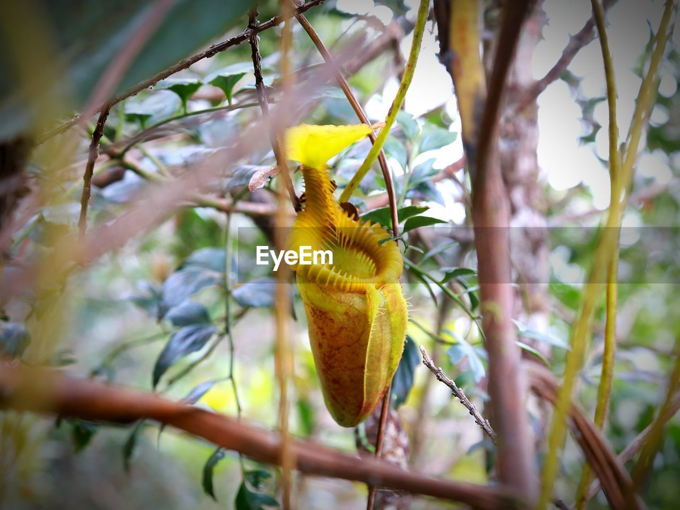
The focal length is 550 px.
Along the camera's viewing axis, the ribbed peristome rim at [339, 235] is 29.9 cm out.
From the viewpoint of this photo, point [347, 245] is 30.5 cm away.
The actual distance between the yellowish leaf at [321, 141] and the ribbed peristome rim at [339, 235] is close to 5.9 cm.
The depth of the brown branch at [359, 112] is 27.3 cm.
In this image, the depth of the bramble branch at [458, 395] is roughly 23.8 cm.
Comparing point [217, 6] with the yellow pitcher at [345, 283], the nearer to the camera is point [217, 6].
